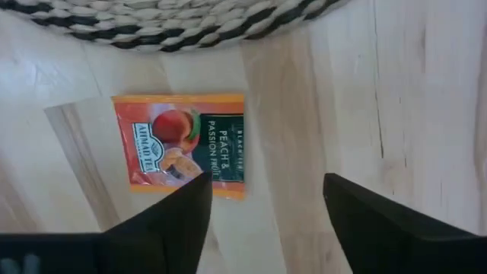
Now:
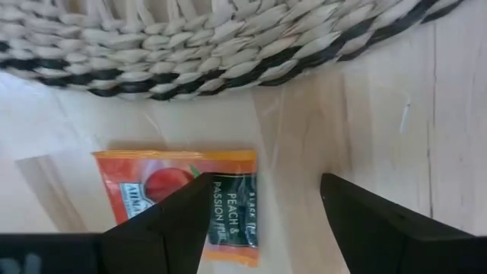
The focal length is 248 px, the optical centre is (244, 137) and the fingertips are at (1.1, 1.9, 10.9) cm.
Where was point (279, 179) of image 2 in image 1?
[262, 119]
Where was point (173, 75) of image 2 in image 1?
[180, 30]
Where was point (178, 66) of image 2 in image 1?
[184, 23]
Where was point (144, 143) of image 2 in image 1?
[153, 89]
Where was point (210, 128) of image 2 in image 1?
[207, 75]
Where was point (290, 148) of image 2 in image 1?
[270, 92]
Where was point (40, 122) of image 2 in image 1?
[69, 72]
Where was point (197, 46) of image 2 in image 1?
[199, 7]
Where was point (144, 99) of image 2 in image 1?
[155, 51]
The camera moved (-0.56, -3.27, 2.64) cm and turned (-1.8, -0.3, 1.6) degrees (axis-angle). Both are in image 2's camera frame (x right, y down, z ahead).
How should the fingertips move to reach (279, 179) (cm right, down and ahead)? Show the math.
Match in image 1: (262, 119)
Lens distortion: small
With the camera's turn undone = (262, 119) rotated by (1.8, 0.3, -1.6) degrees = (263, 111)
Parallax in y = 111 - 179 = -68 px
Pixels from centre = 111 - 137 = -26 px
Depth = (focal length · move down - pixels from centre · move ahead) / parallax = (248 · (-3.27) - (-26) · 2.64) / (-68) = (-810.96 - (-68.64)) / (-68) = -742.32 / (-68) = 10.9 cm
Right of the camera = (x - centre x) · depth / focal length = (279 - 244) · 10.9 / 248 = 1.5 cm
Down from the camera = (y - centre y) · depth / focal length = (179 - 137) · 10.9 / 248 = 1.8 cm
From the fingertips = (right, down, depth) - fingertips = (1.5, 1.8, 10.9) - (1.1, 1.9, 10.9) = (0.4, -0.1, 0.0) cm
Would the fingertips close on that exact spot? yes
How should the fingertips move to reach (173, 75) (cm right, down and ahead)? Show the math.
Match in image 1: (180, 30)
Lens distortion: small
With the camera's turn undone = (180, 30) rotated by (1.8, 0.3, -1.6) degrees = (177, 23)
Parallax in y = 23 - 75 = -52 px
Pixels from centre = 23 - 137 = -114 px
Depth = (focal length · move down - pixels from centre · move ahead) / parallax = (248 · (-3.27) - (-114) · 2.64) / (-52) = (-810.96 - (-300.96)) / (-52) = -510 / (-52) = 9.8 cm
Right of the camera = (x - centre x) · depth / focal length = (173 - 244) · 9.8 / 248 = -2.8 cm
Down from the camera = (y - centre y) · depth / focal length = (75 - 137) · 9.8 / 248 = -2.5 cm
From the fingertips = (right, down, depth) - fingertips = (-2.8, -2.5, 9.8) - (1.1, 1.9, 10.9) = (-3.9, -4.4, -1.1) cm
Would the fingertips close on that exact spot? no
